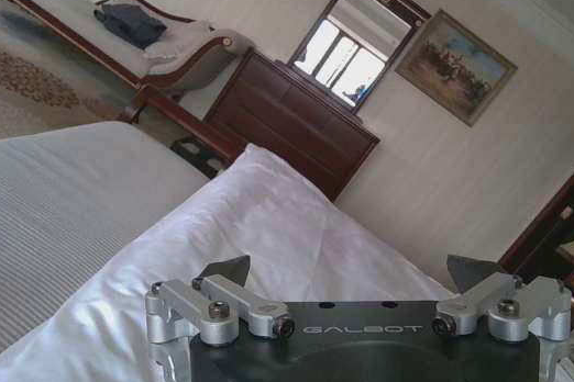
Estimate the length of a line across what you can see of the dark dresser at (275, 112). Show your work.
Actual span ≈ 113.1 cm
Opposite edges: (228, 82), (358, 167)
Span in the image = √((358 − 228)² + (167 − 82)²) = 155 px
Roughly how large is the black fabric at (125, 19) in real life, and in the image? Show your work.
Actual span ≈ 42.4 cm
Opposite edges: (103, 5), (156, 39)
Span in the image = √((156 − 103)² + (39 − 5)²) = 63 px
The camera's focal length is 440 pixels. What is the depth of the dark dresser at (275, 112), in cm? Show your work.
Depth = focal length × actual span ÷ span in the image = 440 × 113.1 ÷ 155 = 321.1 cm
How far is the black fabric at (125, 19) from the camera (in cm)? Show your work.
Depth = focal length × actual span ÷ span in the image = 440 × 42.4 ÷ 63 = 296.1 cm
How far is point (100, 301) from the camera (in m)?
0.58
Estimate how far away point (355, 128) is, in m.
3.18
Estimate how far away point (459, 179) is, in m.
3.72
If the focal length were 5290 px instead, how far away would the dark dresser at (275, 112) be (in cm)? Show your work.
Depth = focal length × actual span ÷ span in the image = 5290 × 113.1 ÷ 155 = 3860.0 cm
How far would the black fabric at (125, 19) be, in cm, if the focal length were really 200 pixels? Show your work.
Depth = focal length × actual span ÷ span in the image = 200 × 42.4 ÷ 63 = 134.6 cm
